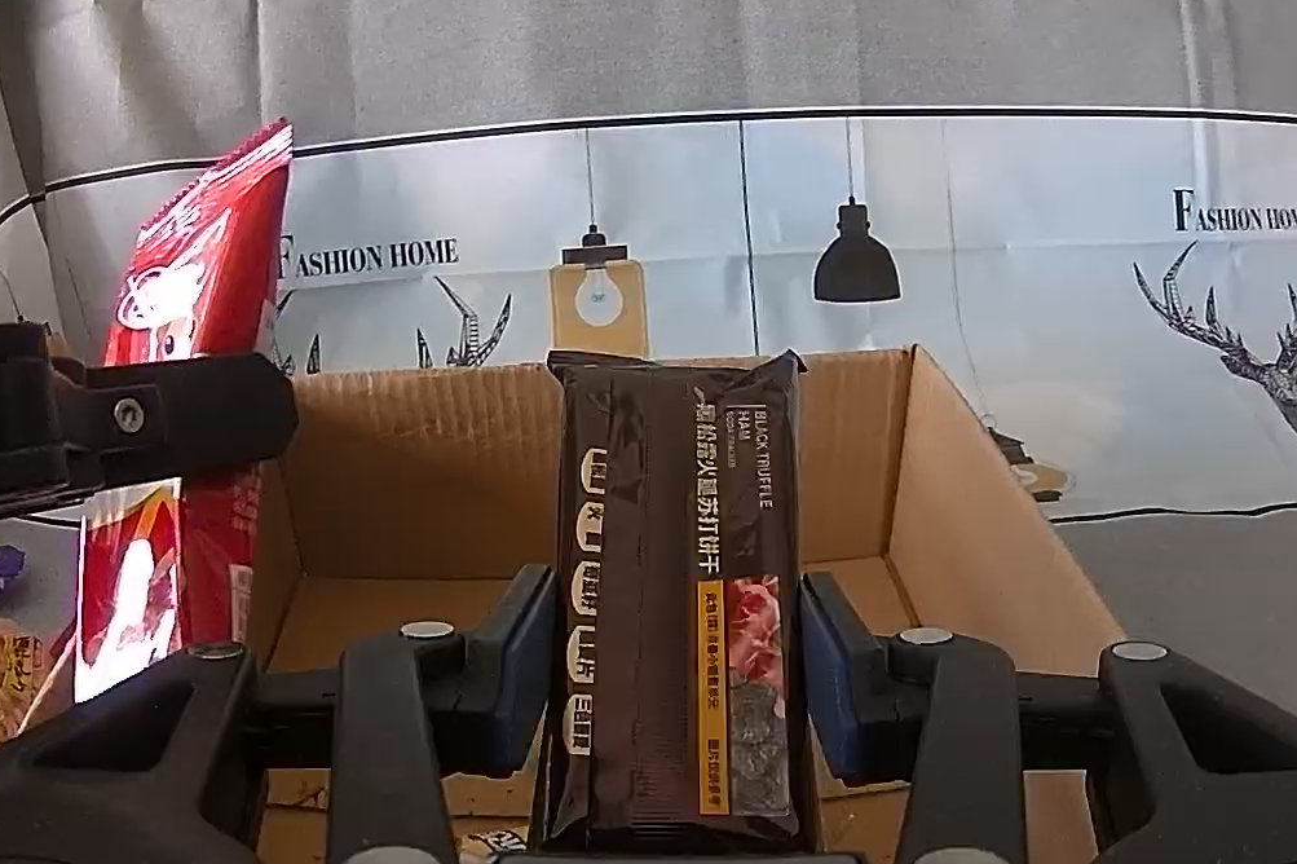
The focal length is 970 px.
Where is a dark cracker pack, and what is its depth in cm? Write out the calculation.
Position in the image: (676, 599)
Edge pixels: (563, 602), (798, 602)
Size in the image = 798 - 563 = 235 px
Actual size ~ 3.0 cm
Depth = focal length * actual size / size in the image = 970 * 3.0 / 235 = 12.4 cm
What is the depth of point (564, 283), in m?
0.62
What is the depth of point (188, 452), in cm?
13.1
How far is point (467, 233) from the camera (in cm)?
61.3
